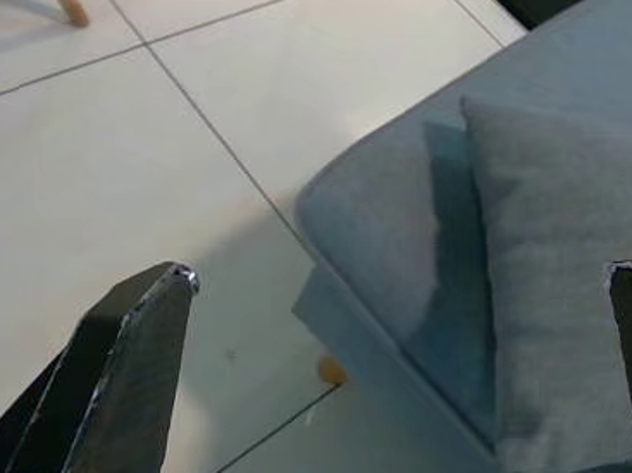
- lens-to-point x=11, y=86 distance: 95.6 centimeters
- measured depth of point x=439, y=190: 54.3 centimeters
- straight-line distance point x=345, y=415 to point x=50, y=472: 81.1 centimeters
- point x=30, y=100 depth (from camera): 95.2 centimeters
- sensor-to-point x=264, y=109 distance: 103.7 centimeters
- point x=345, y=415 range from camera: 85.5 centimeters
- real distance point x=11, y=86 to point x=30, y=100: 3.2 centimeters
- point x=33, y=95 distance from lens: 95.8 centimeters
